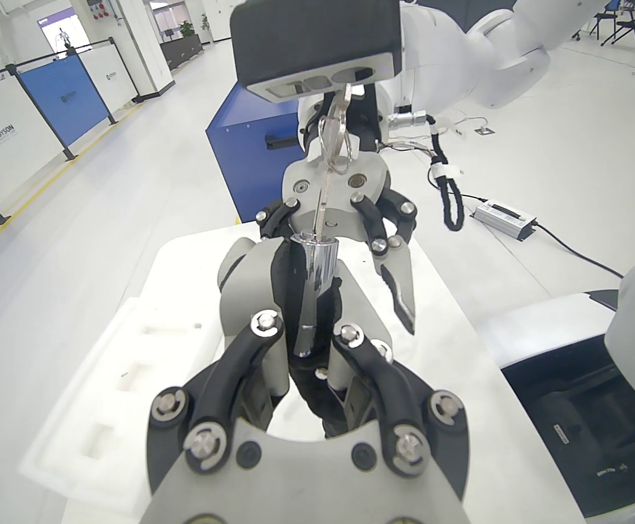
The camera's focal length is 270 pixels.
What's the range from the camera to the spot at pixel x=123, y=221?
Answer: 202 cm
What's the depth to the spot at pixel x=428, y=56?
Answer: 24 cm
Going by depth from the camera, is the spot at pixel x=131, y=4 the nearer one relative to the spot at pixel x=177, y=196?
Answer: No
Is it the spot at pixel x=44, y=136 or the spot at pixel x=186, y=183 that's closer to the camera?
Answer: The spot at pixel x=186, y=183
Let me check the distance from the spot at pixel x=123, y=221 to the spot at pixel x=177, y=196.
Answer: 45 cm
